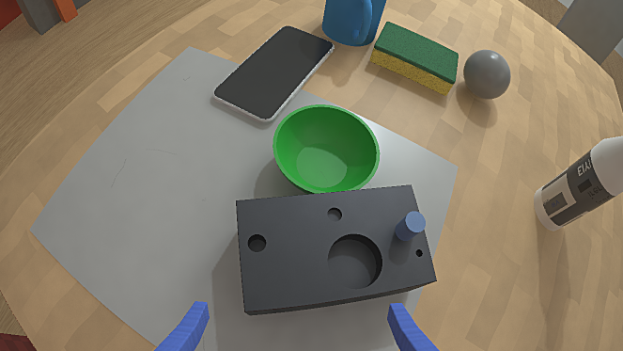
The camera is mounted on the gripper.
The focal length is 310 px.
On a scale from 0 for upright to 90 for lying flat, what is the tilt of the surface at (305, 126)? Approximately 31°
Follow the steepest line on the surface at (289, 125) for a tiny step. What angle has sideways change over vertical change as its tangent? Approximately 19°
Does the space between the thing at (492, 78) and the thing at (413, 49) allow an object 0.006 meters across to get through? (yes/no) Yes
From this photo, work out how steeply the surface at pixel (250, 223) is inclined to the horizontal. Approximately 0°
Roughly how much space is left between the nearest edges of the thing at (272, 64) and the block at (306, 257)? Approximately 0.100 meters
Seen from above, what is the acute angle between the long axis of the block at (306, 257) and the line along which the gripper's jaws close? Approximately 8°
